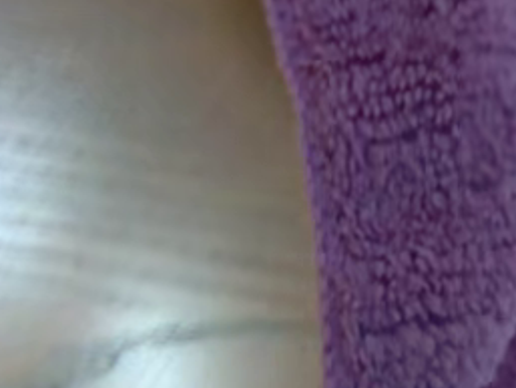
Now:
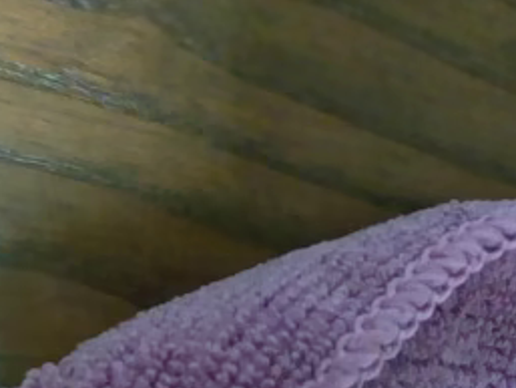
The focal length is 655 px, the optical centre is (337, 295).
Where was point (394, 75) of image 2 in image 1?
out of view
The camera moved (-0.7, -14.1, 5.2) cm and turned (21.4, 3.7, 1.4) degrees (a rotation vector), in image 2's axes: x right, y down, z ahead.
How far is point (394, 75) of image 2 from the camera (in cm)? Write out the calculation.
Same point in image 1: out of view, so can't triangulate
Depth by eye ≈ 9.1 cm
